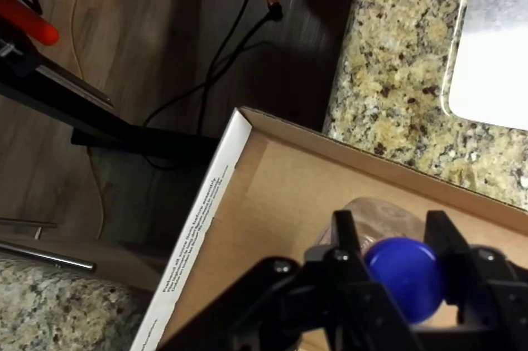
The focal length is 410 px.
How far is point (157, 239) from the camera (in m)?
1.191
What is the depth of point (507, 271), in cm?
12.2
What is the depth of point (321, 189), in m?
0.327
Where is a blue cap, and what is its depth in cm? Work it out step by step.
Location: (399, 258)
Edge pixels: (382, 240), (437, 307)
Size in the image = sqrt((437 - 382)^2 + (307 - 240)^2) = 87 px
Physical size ≈ 2.9 cm
Depth = focal length * physical size / size in the image = 410 * 2.9 / 87 = 13.7 cm
